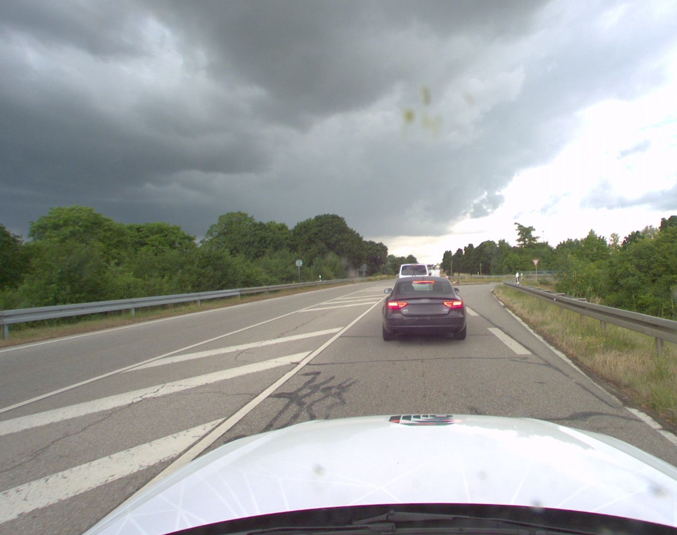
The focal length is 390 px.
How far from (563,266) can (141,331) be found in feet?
100

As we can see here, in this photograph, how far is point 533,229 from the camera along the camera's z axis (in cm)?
6540

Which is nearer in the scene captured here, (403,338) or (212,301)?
(403,338)

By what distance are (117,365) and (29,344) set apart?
13.8 feet

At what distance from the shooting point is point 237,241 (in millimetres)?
61446

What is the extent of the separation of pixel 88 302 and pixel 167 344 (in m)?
7.64

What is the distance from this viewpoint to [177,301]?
16.9m

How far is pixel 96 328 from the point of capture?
12.4m

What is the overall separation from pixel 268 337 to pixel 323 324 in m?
2.39

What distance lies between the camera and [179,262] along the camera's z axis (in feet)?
72.1

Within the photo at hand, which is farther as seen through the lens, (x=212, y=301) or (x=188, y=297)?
(x=212, y=301)

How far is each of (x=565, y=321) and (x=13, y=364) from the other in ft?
35.1

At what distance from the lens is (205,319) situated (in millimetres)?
14252

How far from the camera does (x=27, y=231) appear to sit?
4308 cm

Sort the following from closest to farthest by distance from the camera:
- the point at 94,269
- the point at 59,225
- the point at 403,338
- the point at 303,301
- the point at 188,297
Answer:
the point at 403,338, the point at 94,269, the point at 188,297, the point at 303,301, the point at 59,225

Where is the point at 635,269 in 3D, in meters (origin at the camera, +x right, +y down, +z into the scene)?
(18.09, 0.16, 20.67)

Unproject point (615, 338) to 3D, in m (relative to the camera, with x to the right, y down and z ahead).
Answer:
(5.12, 1.30, 6.33)

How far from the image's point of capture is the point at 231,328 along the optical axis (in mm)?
11541

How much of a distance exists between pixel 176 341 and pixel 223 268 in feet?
54.3

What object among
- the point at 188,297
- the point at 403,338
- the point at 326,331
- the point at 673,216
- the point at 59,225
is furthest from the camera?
the point at 59,225

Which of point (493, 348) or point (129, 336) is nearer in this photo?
point (493, 348)

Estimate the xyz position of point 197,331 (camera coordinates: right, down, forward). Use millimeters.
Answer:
(-3562, 1675, 11232)

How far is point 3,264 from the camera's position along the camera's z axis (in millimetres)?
33801
